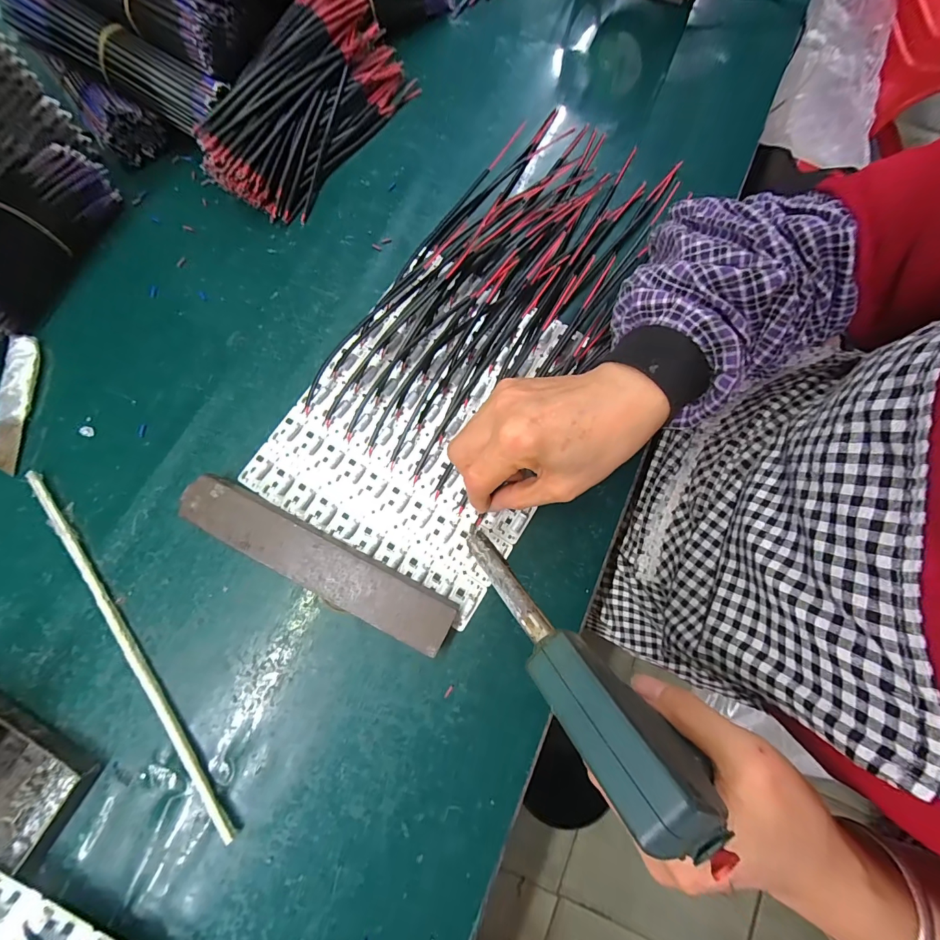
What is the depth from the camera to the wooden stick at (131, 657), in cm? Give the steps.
Edge pixels: (32, 471), (232, 838)
Real span parallel to the image plane ≈ 27.8 cm
Apparent span = √((232 − 32)² + (838 − 471)²) = 418 px
Focal length ≈ 400 px
Depth = focal length × real span / apparent span = 400 × 27.8 / 418 = 26.6 cm
